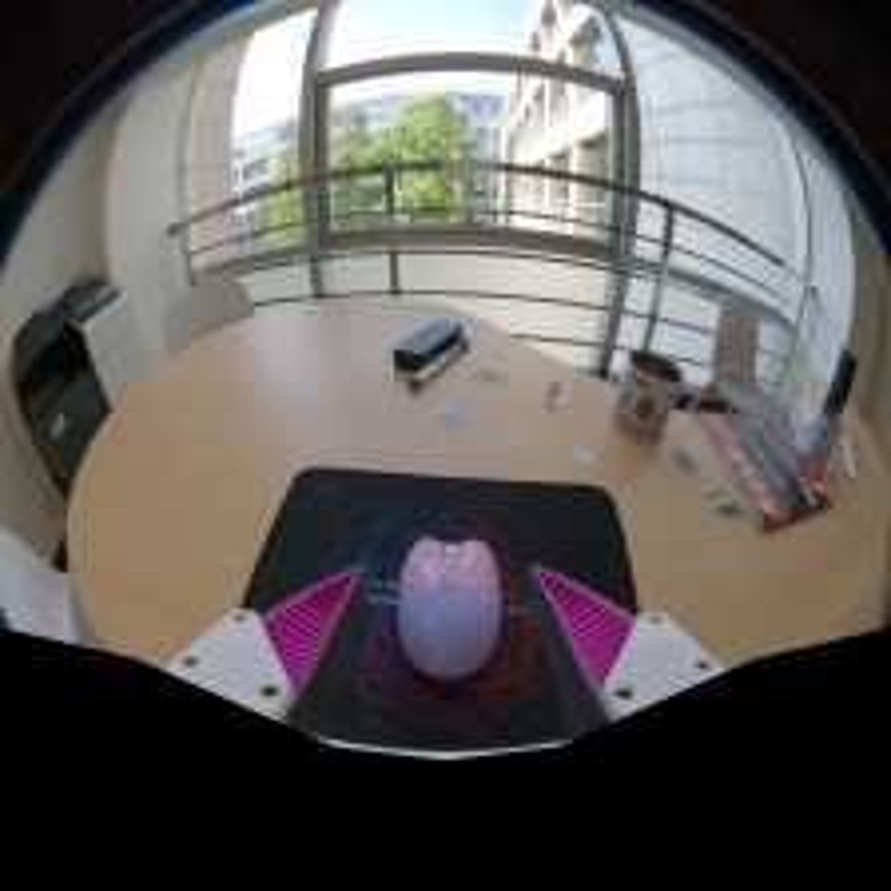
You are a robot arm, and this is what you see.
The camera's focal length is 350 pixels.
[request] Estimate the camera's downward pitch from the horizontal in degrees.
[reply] 41
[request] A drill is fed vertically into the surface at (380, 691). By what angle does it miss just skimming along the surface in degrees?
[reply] 89
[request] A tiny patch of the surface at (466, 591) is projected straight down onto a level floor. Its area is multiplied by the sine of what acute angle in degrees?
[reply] 77
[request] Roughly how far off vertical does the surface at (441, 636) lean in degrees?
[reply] 70
